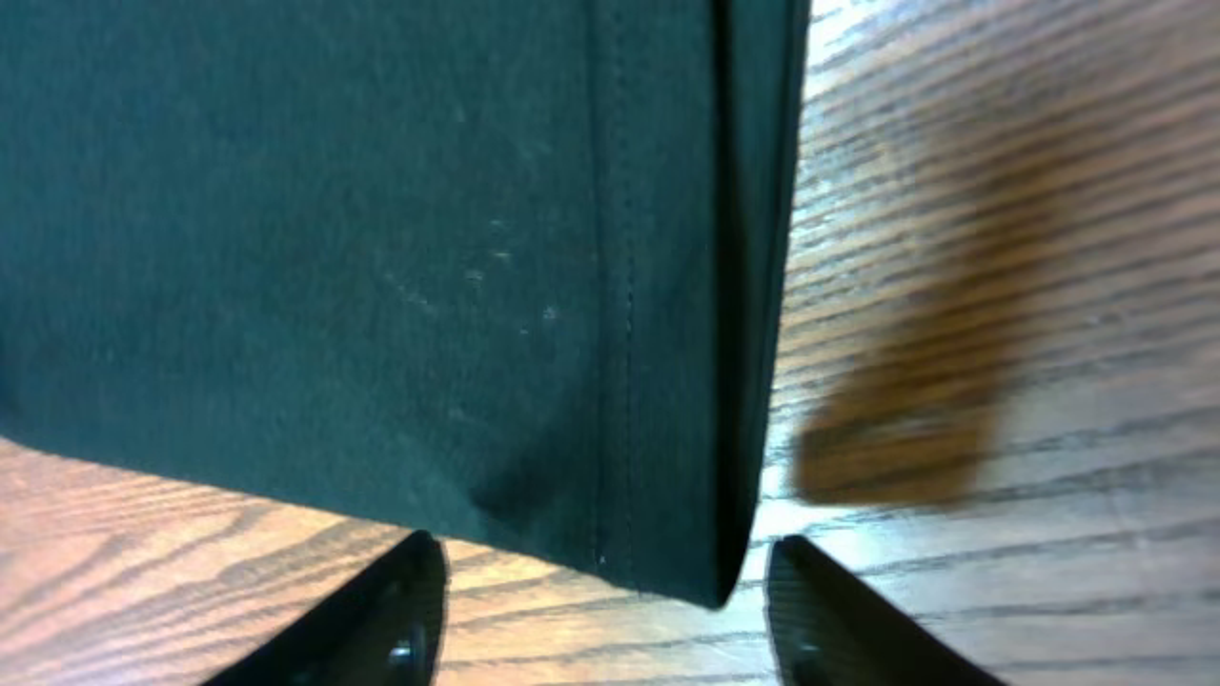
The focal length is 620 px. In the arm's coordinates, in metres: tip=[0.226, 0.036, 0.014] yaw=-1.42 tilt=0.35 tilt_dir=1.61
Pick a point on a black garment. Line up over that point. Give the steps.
Black garment: at (395, 220)
Going straight down, the gripper lands at: (634, 505)
Error right in the image ~ -0.046 m
Error up in the image ~ 0.046 m
Image right, in the arm's axes = (cos(yaw), sin(yaw)) = (cos(-1.42), sin(-1.42)) = (0.150, -0.989)
Image up, in the arm's axes = (-sin(yaw), cos(yaw)) = (0.989, 0.150)
Move = error right * image right + error up * image up = -0.046 * (0.150, -0.989) + 0.046 * (0.989, 0.150) = (0.039, 0.052) m
New position = tip + move = (0.226, 0.036) + (0.039, 0.052) = (0.265, 0.088) m
Distance to move = sqrt(0.039**2 + 0.052**2) = 0.065 m
Already lined up (within 0.02 m)? 0.065 >= 0.02, so no
